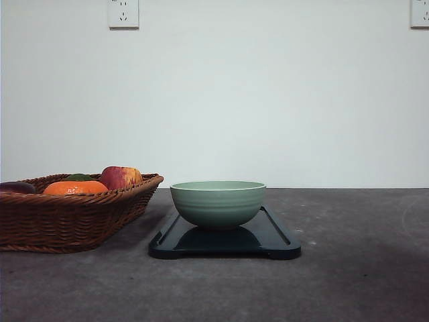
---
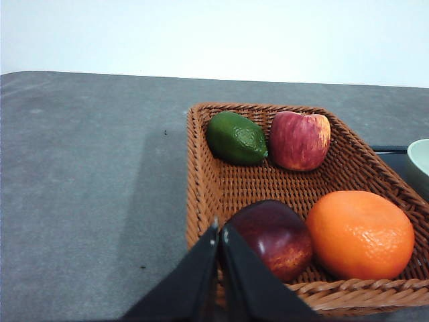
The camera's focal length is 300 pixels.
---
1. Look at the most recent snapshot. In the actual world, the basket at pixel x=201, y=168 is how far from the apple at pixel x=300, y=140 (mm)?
126 mm
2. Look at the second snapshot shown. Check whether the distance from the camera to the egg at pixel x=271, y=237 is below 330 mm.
yes
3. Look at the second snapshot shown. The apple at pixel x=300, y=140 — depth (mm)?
338 mm
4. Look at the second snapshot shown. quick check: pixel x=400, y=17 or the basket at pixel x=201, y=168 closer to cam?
the basket at pixel x=201, y=168
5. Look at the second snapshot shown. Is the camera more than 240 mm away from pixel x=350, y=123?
yes
